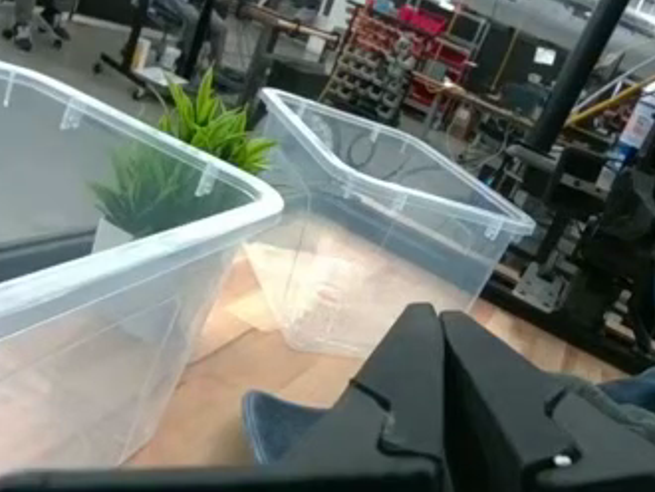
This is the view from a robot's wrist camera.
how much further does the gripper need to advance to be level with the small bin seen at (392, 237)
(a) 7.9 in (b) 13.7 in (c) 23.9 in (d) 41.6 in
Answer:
b
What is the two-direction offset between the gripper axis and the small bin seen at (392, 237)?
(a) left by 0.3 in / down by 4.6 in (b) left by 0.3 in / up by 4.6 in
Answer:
a
